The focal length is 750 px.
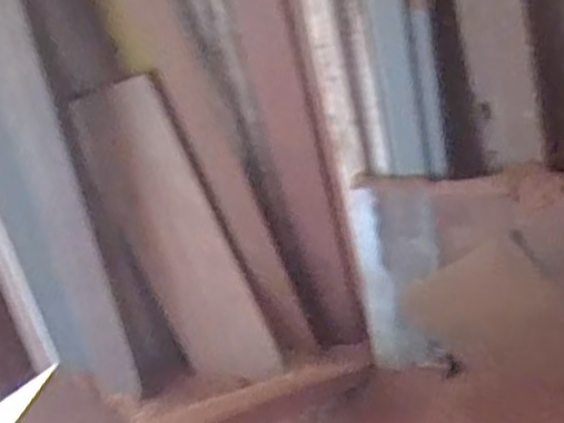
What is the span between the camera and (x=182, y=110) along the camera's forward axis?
4.369ft

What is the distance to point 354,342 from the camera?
155.2 cm

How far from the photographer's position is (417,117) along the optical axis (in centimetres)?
133.9

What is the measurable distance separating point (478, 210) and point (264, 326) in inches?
19.51

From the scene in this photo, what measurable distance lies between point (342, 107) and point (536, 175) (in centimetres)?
34.1

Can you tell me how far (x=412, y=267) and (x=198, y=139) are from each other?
0.457m

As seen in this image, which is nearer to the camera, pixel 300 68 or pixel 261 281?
pixel 300 68

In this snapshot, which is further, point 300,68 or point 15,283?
point 15,283

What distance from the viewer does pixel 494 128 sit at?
1286 mm

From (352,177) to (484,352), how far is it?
42.2cm

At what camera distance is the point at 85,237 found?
1387 millimetres

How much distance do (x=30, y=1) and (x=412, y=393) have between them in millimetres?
995

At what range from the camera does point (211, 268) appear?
4.863ft

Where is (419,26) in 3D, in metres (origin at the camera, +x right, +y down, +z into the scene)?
(0.234, -0.315, 1.275)

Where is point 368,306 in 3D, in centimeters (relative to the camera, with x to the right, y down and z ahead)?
(17.3, 19.0, 150.0)

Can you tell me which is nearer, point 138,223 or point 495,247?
point 495,247

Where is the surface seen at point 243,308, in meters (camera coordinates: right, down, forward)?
(-0.079, 0.197, 1.517)

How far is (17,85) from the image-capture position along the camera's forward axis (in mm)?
1245

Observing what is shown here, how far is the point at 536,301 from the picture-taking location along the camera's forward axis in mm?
1354

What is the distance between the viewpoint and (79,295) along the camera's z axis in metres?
1.437

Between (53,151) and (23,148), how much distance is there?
5.4 cm
